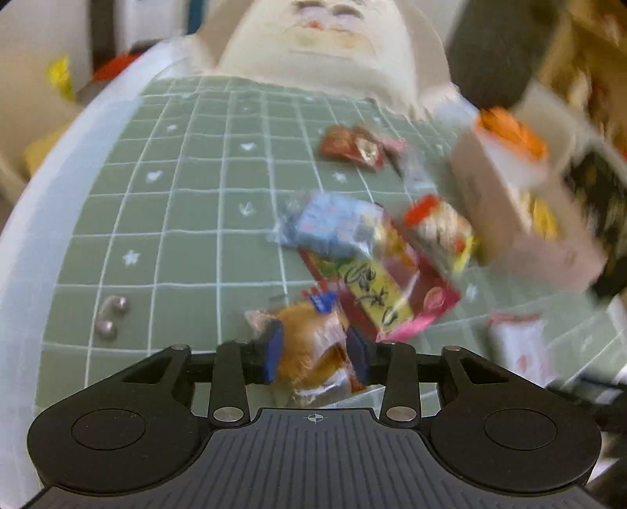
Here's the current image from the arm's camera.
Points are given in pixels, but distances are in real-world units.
If I drew a straight line from the point at [114, 172] to the point at [418, 259], how long would it be? Answer in a sentence.
From the point at [114, 172] to the point at [418, 259] it is 315 millimetres.

If I drew a straight line from the point at [205, 365] to the point at [145, 226], how long would it be? Answer in a sentence.
From the point at [205, 365] to the point at [145, 226] it is 185 millimetres.

If I drew a straight line from the point at [258, 87] to the point at [426, 73], how long would it be? Answer in a sentence.
From the point at [258, 87] to the point at [426, 73] it is 511 millimetres.

Quick one: the point at [205, 365] or the point at [258, 87], which is farther out from the camera? Answer in a sentence.
Between the point at [258, 87] and the point at [205, 365], the object deeper in the scene is the point at [258, 87].

For the point at [190, 116] and the point at [418, 259], which is farther from the camera? Answer in a sentence.
Of the pair the point at [190, 116] and the point at [418, 259], the one farther out is the point at [190, 116].

Tell me by how much the point at [426, 73] is farther from the camera than the point at [145, 226]. Answer in a sentence.
The distance from the camera to the point at [426, 73] minus the distance to the point at [145, 226] comes out to 421 millimetres.

